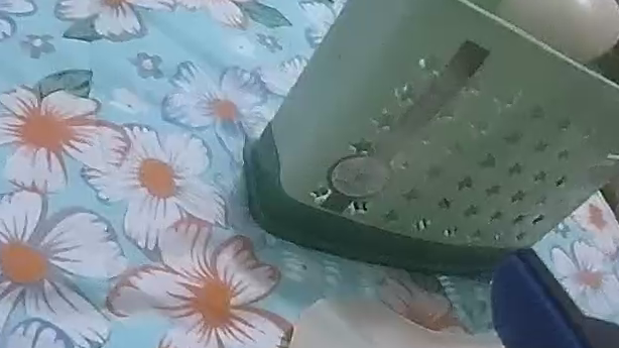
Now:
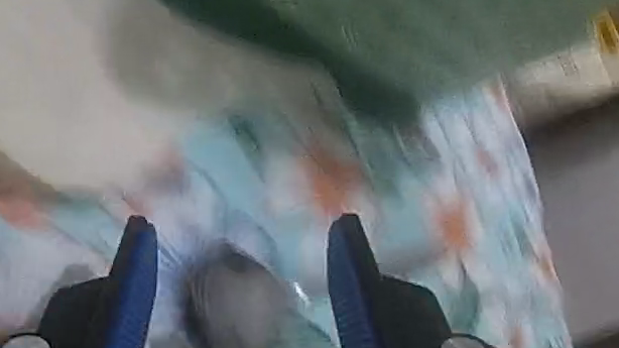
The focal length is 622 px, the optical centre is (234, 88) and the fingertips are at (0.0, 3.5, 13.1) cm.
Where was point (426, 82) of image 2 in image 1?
[507, 235]
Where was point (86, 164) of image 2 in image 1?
[239, 347]
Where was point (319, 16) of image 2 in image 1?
[392, 217]
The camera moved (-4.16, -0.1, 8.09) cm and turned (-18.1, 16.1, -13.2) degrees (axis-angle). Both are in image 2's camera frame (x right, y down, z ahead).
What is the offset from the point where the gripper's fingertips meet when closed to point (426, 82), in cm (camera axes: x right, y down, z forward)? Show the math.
In image 1: (507, 235)
Lens distortion: too large to triangulate
Estimated depth ≈ 25.4 cm
Right of the camera ≈ 8.1 cm
Down from the camera ≈ -0.3 cm
Offset = (right, down, depth) - fingertips = (8.1, -0.3, 25.4) - (0.0, 3.5, 13.1) = (8.1, -3.8, 12.3) cm
Between the fingers? no
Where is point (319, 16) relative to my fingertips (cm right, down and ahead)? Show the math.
In image 1: (392, 217)
Lens distortion: small
With the camera's turn undone = (392, 217) rotated by (18.1, -16.1, 13.2) degrees = (203, 29)
Shift in x = 203 - 319 = -116 px
Pixels from centre = 203 - 234 = -31 px
Depth = (focal length × move right - pixels from centre × move ahead) / shift = (622 × (-4.16) - (-31) × 8.09) / (-116) = (-2587.52 - (-250.79)) / (-116) = -2336.73 / (-116) = 20.1 cm
Right of the camera = (x - centre x) × depth / focal length = (319 - 234) × 20.1 / 622 = 2.7 cm
Down from the camera = (y - centre y) × depth / focal length = (16 - 88) × 20.1 / 622 = -2.3 cm
Offset = (right, down, depth) - fingertips = (2.7, -2.3, 20.1) - (0.0, 3.5, 13.1) = (2.7, -5.8, 7.0) cm
Between the fingers? no
